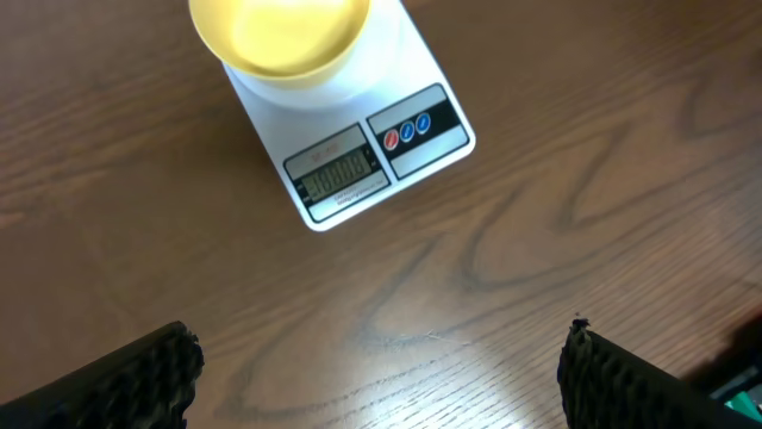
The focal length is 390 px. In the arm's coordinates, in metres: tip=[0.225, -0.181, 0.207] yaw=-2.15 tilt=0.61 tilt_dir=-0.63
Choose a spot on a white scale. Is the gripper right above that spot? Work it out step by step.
White scale: pixel (363, 132)
Spot straight below the gripper: (371, 297)
Error right in the image ~ -0.009 m
Error up in the image ~ 0.127 m
Image right, in the arm's axes = (cos(yaw), sin(yaw)) = (cos(-2.15), sin(-2.15)) = (-0.547, -0.837)
Image up, in the arm's axes = (-sin(yaw), cos(yaw)) = (0.837, -0.547)
Move = error right * image right + error up * image up = -0.009 * (-0.547, -0.837) + 0.127 * (0.837, -0.547) = (0.111, -0.062) m
Target = tip + move = (0.225, -0.181) + (0.111, -0.062) = (0.336, -0.243) m
Distance to move = sqrt(0.111**2 + (-0.062)**2) = 0.127 m
Lined up (within 0.02 m)? 0.127 >= 0.02, so no
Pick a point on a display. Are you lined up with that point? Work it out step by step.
Display: pixel (348, 168)
Spot straight below the gripper: (371, 297)
Error right in the image ~ -0.020 m
Error up in the image ~ 0.099 m
Image right, in the arm's axes = (cos(yaw), sin(yaw)) = (cos(-2.15), sin(-2.15)) = (-0.547, -0.837)
Image up, in the arm's axes = (-sin(yaw), cos(yaw)) = (0.837, -0.547)
Move = error right * image right + error up * image up = -0.020 * (-0.547, -0.837) + 0.099 * (0.837, -0.547) = (0.094, -0.037) m
Target = tip + move = (0.225, -0.181) + (0.094, -0.037) = (0.319, -0.218) m
Distance to move = sqrt(0.094**2 + (-0.037)**2) = 0.101 m
Lined up (within 0.02 m)? 0.101 >= 0.02, so no
